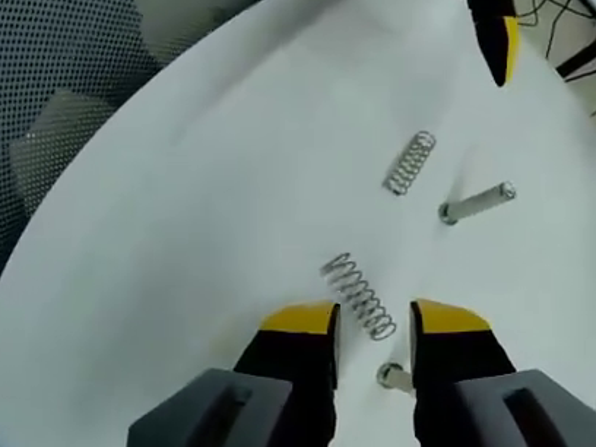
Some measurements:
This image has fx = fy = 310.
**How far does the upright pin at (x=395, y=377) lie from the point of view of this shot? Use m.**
Roughly 0.153 m.

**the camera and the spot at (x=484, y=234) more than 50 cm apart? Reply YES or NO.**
NO.

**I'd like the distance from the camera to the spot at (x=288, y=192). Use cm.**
It's 17.4 cm away.

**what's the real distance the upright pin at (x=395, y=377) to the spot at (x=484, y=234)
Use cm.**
Roughly 13.1 cm in a straight line.

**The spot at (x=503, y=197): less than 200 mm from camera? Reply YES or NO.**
YES.

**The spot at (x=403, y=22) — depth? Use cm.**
Its depth is about 23.8 cm.

